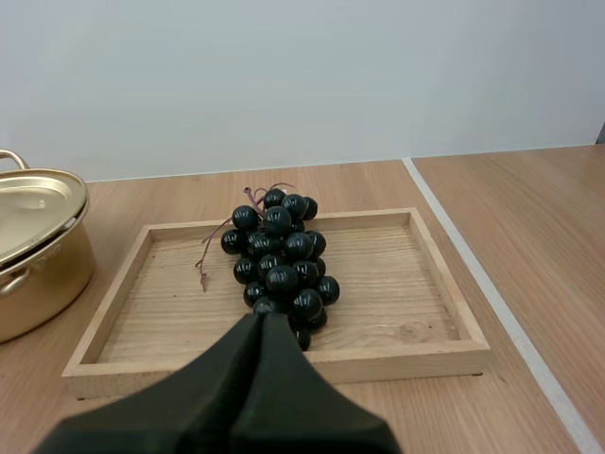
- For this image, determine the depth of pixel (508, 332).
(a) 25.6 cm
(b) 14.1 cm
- a
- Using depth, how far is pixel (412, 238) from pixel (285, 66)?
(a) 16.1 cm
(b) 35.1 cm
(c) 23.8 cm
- c
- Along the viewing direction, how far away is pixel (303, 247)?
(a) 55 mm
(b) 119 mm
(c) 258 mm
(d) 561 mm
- c
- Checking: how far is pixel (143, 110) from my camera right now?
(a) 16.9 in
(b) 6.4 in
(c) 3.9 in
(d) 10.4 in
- a
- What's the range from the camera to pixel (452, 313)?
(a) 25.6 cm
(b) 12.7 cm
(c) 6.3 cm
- a
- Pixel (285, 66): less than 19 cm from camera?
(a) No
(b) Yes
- a
